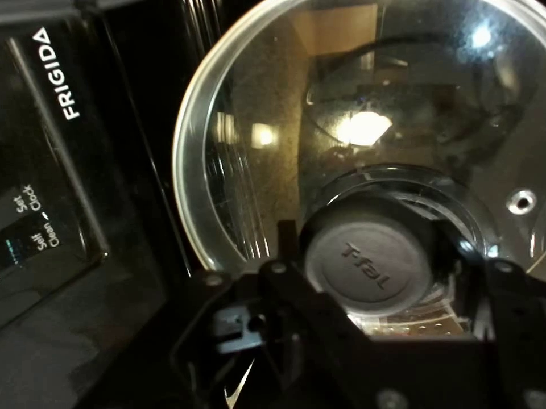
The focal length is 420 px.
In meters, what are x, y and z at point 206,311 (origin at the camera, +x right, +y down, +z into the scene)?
(-0.016, 0.027, 0.104)

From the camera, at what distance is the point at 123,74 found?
0.29 meters

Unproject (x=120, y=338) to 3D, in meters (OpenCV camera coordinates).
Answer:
(-0.099, 0.088, 0.277)

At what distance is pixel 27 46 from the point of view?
0.20 metres

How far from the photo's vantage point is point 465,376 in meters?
0.08

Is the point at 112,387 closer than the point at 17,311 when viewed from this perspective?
Yes

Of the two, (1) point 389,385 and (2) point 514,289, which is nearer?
(1) point 389,385

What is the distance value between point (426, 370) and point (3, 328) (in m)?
0.21

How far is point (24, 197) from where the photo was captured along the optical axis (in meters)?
0.21

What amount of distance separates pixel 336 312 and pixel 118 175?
19.5 cm

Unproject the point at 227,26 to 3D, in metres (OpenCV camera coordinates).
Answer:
(-0.037, -0.146, 0.344)

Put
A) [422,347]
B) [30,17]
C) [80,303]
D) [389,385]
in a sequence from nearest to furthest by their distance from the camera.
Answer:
[389,385] → [422,347] → [30,17] → [80,303]

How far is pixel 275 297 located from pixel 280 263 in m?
0.02

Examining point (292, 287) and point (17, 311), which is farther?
point (17, 311)

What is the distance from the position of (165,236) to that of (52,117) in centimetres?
12.4

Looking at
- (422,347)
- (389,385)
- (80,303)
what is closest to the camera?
(389,385)

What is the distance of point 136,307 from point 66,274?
0.06 m

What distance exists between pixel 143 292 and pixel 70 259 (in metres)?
0.06

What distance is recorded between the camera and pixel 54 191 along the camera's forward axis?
0.733 feet

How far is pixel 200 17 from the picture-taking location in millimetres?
336

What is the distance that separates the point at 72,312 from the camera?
24.3 cm

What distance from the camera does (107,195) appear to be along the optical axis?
0.25 m

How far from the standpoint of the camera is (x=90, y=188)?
239 mm
